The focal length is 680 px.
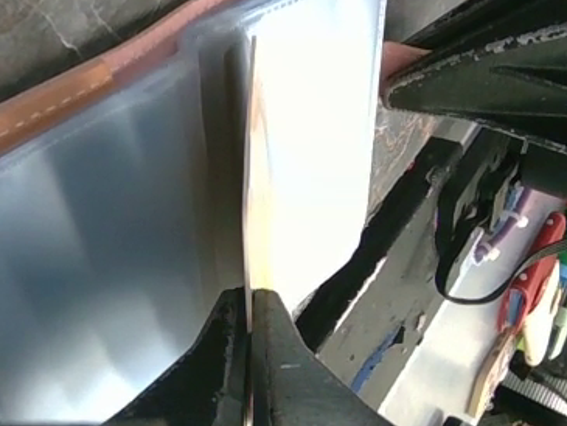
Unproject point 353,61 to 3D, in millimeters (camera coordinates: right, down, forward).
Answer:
(19, -41, 186)

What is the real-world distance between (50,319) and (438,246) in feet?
0.835

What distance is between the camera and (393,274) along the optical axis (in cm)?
30.9

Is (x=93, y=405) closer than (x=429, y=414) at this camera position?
Yes

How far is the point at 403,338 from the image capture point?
1.104ft

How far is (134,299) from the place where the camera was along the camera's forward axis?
145mm

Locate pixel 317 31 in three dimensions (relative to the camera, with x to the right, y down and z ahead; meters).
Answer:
(0.008, -0.044, 0.165)

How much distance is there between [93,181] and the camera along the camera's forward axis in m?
0.121

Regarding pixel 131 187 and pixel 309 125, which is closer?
pixel 131 187

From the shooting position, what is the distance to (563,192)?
1.213 ft

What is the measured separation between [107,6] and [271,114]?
0.056 meters

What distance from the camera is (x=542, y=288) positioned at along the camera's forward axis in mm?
650

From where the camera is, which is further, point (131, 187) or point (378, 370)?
point (378, 370)

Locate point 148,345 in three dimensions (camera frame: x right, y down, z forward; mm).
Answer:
(-32, 31, 156)

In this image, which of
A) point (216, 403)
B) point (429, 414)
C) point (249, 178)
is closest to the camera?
point (216, 403)

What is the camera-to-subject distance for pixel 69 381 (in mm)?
136

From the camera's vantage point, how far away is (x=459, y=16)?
19.8cm

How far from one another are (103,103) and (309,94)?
6.9cm

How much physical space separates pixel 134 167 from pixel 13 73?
0.032 m

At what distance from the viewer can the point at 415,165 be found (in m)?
0.319

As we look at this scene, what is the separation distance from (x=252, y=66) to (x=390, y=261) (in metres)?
0.172

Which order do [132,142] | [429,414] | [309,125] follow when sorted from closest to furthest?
[132,142] < [309,125] < [429,414]
